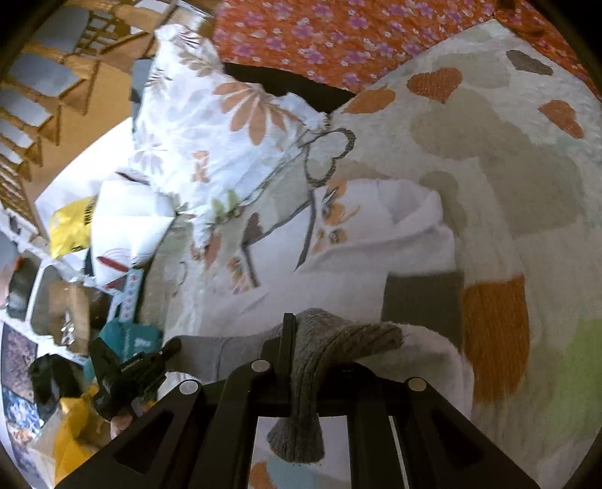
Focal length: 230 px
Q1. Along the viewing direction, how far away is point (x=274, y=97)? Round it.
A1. Close to 35 centimetres.

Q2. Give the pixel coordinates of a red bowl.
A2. I don't see the red bowl anywhere in the frame.

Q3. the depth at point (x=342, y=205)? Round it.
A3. Estimated at 24 centimetres.

